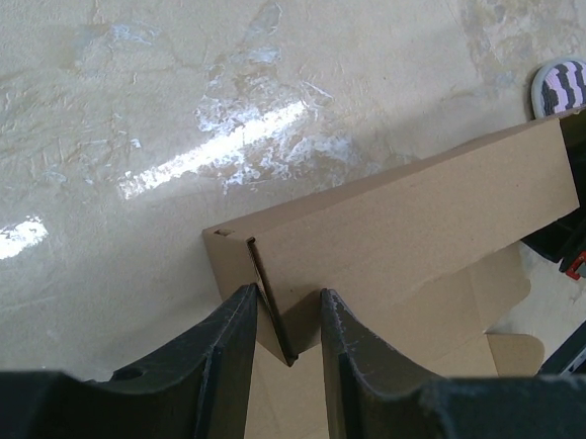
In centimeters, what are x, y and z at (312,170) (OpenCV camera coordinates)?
(1.2, -3.0, 24.7)

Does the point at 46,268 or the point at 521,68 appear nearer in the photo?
the point at 46,268

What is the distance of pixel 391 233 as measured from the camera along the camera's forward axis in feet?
0.52

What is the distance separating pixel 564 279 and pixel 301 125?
0.27 meters

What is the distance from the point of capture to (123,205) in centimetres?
20.9

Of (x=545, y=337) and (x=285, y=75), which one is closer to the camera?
(x=285, y=75)

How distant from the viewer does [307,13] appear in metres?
0.25

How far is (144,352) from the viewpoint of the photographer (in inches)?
8.26

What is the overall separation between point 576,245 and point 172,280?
23.2 centimetres

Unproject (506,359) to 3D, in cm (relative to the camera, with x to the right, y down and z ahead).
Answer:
(17.0, 11.1, 30.1)

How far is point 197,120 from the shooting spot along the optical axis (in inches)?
8.78

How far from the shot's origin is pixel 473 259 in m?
0.17

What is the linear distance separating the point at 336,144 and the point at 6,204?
0.18 m

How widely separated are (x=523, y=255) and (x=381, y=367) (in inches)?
11.58

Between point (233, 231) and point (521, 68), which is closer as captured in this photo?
point (233, 231)

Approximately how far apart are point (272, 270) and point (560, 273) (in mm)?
304

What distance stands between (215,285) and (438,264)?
0.12m

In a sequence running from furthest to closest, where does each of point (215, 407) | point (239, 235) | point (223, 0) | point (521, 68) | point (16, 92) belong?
point (521, 68), point (223, 0), point (16, 92), point (239, 235), point (215, 407)

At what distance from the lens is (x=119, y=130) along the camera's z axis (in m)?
0.21

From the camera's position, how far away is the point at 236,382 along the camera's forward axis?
0.10 meters

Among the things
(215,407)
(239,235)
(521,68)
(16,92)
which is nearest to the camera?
(215,407)

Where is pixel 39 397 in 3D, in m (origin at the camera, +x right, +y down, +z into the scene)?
(-0.021, 0.015, 0.033)

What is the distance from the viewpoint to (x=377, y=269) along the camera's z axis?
0.16m
